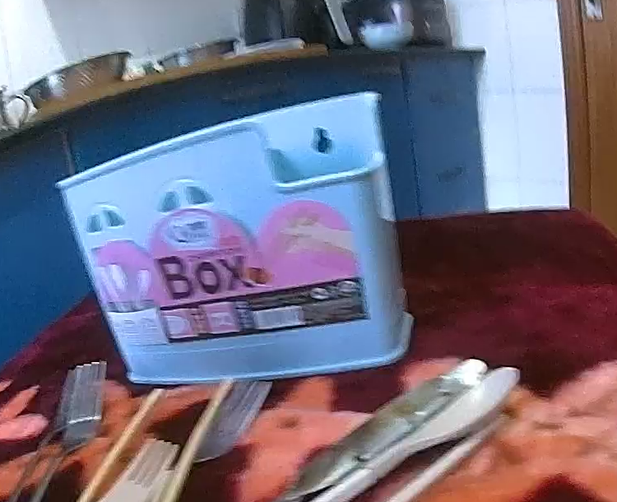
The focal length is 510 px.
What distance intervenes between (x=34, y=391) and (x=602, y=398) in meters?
0.392

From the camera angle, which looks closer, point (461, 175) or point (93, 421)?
point (93, 421)

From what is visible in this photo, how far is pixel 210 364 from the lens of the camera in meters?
0.303

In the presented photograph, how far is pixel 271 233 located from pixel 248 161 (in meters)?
0.039

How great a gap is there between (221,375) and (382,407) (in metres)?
0.123

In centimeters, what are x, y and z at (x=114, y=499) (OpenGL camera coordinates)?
(-9.1, -10.2, -19.3)

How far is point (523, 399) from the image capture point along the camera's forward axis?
214 millimetres

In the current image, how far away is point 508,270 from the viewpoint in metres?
0.361

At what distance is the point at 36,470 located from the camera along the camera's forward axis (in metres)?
0.243

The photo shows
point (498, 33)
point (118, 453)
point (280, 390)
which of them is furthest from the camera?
point (498, 33)

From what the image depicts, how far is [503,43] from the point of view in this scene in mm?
1458

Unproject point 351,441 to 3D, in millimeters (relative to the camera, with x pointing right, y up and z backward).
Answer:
(17, -78, -196)

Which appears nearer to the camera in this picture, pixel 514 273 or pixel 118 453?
pixel 118 453

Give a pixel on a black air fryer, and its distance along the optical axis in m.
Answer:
[290, 5], 1.244 m

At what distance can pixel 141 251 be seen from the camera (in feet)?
0.944

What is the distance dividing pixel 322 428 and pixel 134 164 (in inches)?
6.92

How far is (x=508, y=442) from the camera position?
0.605 ft

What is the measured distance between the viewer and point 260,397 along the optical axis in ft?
0.853
